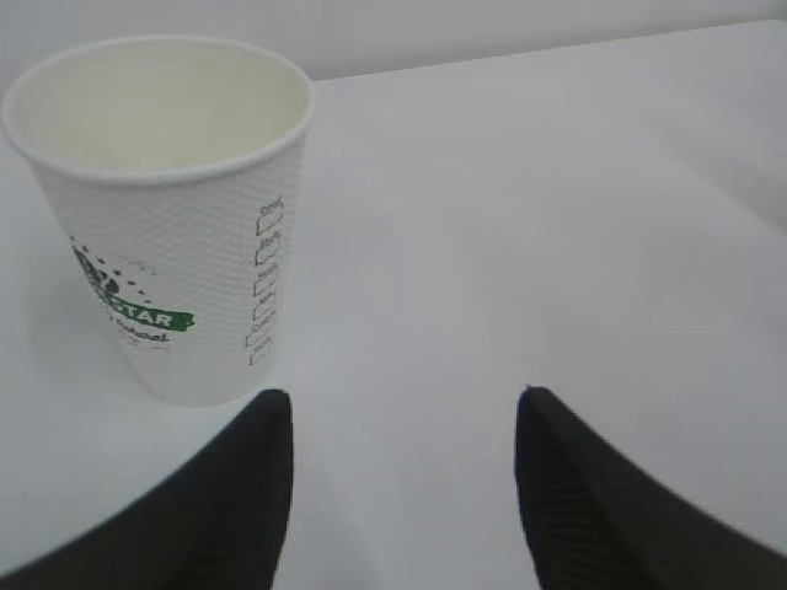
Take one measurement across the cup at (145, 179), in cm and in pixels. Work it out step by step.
Actual span ≈ 10.2 cm
Endpoints: (120, 336), (169, 35)
Span in pixels = √((169 − 120)² + (336 − 35)²) = 305 px
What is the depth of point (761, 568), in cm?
6.3
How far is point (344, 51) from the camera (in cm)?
45.9
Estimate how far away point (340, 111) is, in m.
0.412
